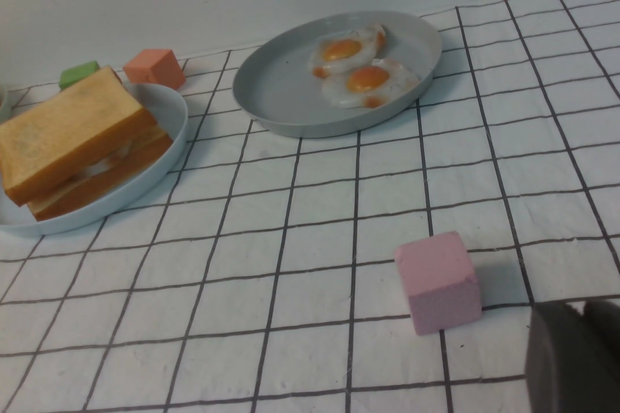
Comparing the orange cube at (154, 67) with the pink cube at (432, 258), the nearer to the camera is the pink cube.
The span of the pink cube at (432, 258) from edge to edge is 3.4 centimetres.
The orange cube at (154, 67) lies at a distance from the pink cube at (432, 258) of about 36.9 centimetres.
